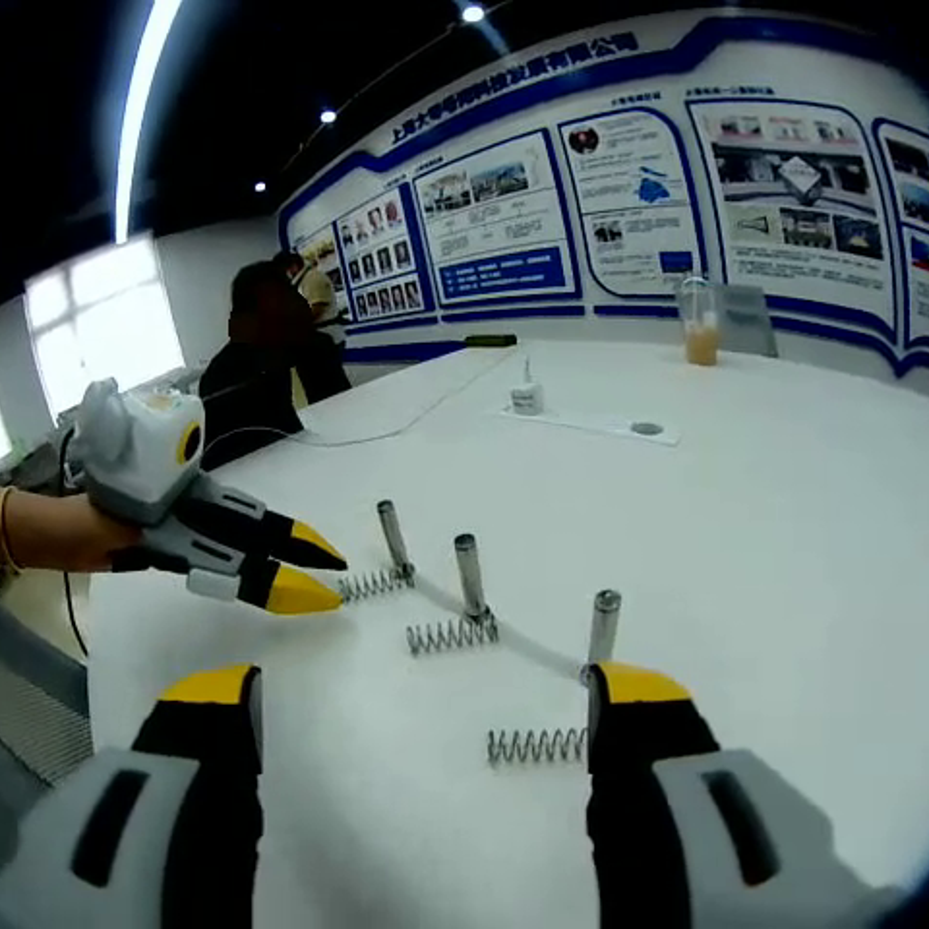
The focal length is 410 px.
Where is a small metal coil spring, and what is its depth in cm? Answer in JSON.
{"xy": [461, 633], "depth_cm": 22.4}
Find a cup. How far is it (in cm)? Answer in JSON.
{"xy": [697, 295], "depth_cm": 58.8}
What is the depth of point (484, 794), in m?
0.135
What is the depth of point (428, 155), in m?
2.224
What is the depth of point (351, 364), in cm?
422.8
